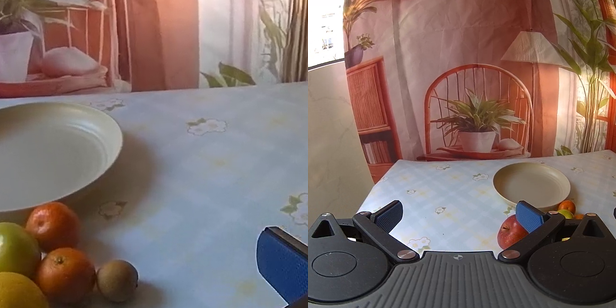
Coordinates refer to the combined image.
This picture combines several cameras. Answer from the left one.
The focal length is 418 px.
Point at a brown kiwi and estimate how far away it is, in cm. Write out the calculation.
Location: (117, 281)
Opposite edges: (97, 281), (138, 281)
Apparent span = 138 - 97 = 41 px
True span ≈ 2.6 cm
Depth = focal length * true span / apparent span = 418 * 2.6 / 41 = 26.5 cm
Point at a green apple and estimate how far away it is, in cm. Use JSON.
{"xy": [12, 249], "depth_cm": 25.0}
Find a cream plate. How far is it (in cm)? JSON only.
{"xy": [21, 162], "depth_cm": 40.2}
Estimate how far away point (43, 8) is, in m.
0.600
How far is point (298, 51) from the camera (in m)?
0.614
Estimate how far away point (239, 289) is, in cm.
25.2
